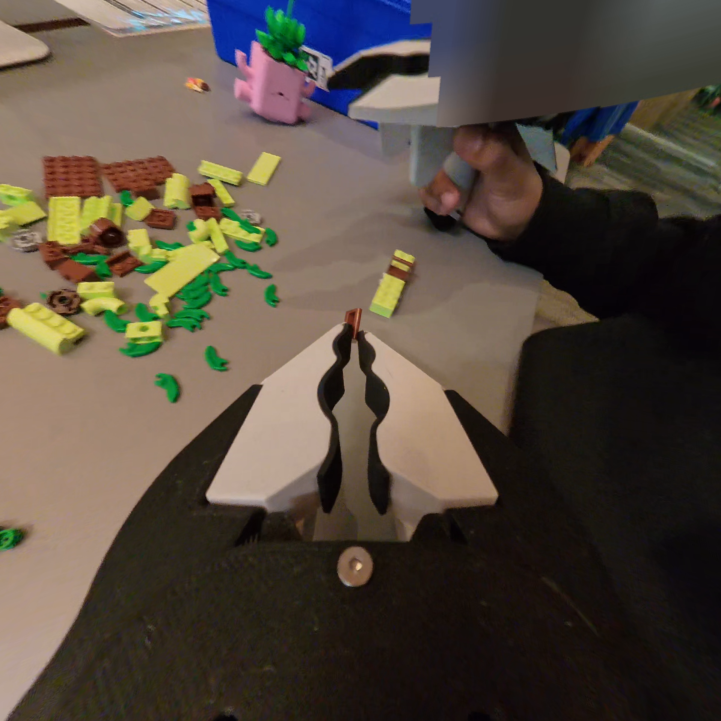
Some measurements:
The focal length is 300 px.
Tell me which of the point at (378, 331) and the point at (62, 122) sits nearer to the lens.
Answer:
the point at (378, 331)
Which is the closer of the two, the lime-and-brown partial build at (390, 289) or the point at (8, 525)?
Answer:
the point at (8, 525)
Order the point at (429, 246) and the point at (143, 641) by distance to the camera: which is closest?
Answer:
the point at (143, 641)
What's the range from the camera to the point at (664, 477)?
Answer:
13.9 cm
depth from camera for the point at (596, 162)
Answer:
231.9 cm
